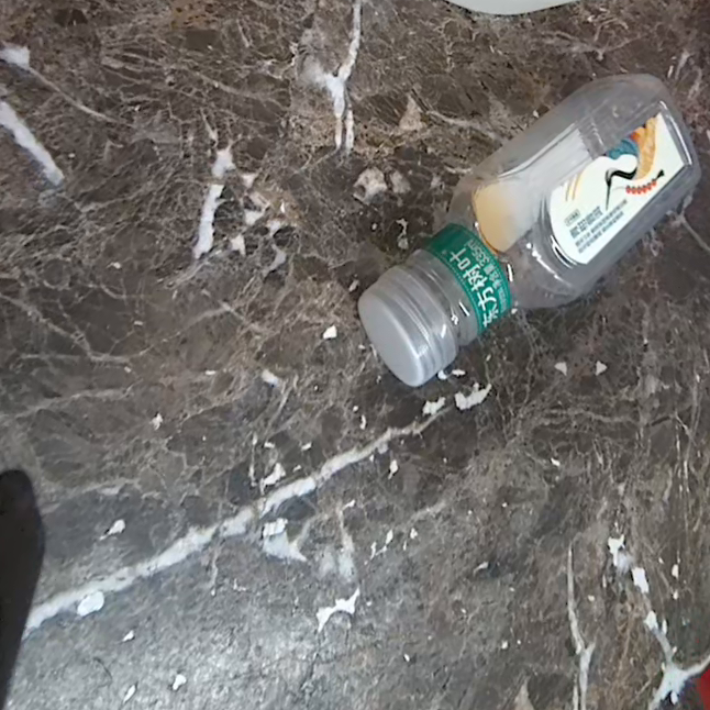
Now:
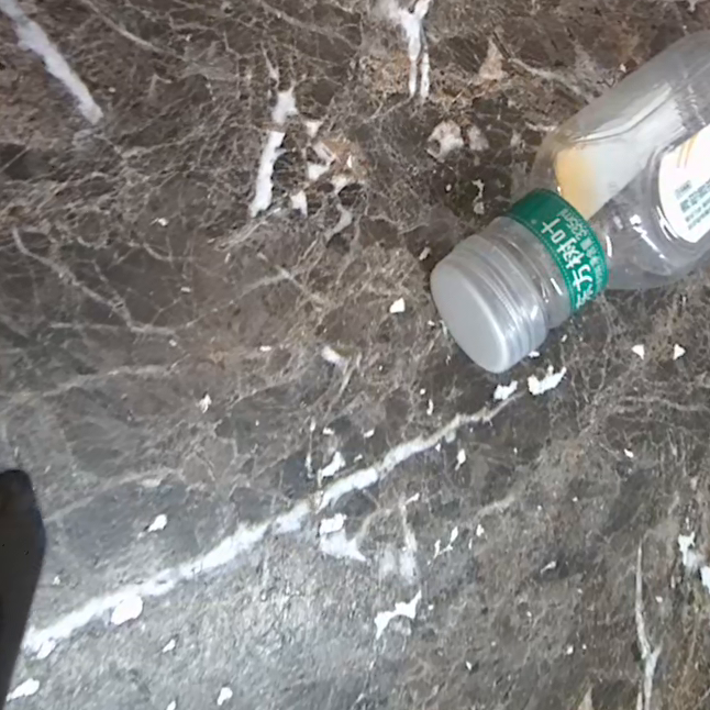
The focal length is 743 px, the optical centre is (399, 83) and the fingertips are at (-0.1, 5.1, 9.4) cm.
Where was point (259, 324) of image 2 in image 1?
[204, 352]
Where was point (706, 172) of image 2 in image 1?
[593, 202]
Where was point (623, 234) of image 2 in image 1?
[524, 259]
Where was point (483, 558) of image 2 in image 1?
[417, 559]
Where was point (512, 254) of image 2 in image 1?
[425, 281]
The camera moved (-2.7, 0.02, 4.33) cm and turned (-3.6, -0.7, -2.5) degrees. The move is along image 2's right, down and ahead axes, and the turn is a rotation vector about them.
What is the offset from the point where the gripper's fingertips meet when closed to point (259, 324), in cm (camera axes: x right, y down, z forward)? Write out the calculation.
In image 1: (204, 352)
Lens distortion: small
Without the rotation = (204, 352) rotated by (3.6, 0.7, 2.5) degrees = (207, 291)
Shift in x = 207 - 259 = -52 px
Pixels from centre = 207 - 399 = -192 px
Depth = (focal length × move right - pixels from centre × move ahead) / shift = (743 × (-2.7) - (-192) × 4.33) / (-52) = (-2006.1 - (-831.36)) / (-52) = -1174.74 / (-52) = 22.6 cm
Right of the camera ≈ -4.3 cm
Down from the camera ≈ 6.9 cm
From the fingertips = (right, down, depth) - fingertips = (-4.3, 6.9, 22.6) - (-0.1, 5.1, 9.4) = (-4.2, 1.8, 13.2) cm
Would the fingertips close on that exact spot? no
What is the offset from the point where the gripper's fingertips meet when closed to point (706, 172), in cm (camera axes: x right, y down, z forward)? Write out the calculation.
In image 1: (593, 202)
Lens distortion: small
Without the rotation = (593, 202) rotated by (3.6, 0.7, 2.5) degrees = (597, 163)
Shift in x = 597 - 706 = -109 px
Pixels from centre = 597 - 399 = 198 px
Depth = (focal length × move right - pixels from centre × move ahead) / shift = (743 × (-2.7) - 198 × 4.33) / (-109) = (-2006.1 - 857.34) / (-109) = -2863.44 / (-109) = 26.3 cm
Right of the camera ≈ 10.9 cm
Down from the camera ≈ 2.9 cm
From the fingertips = (right, down, depth) - fingertips = (10.9, 2.9, 26.3) - (-0.1, 5.1, 9.4) = (11.0, -2.2, 16.9) cm
Would the fingertips close on that exact spot? no
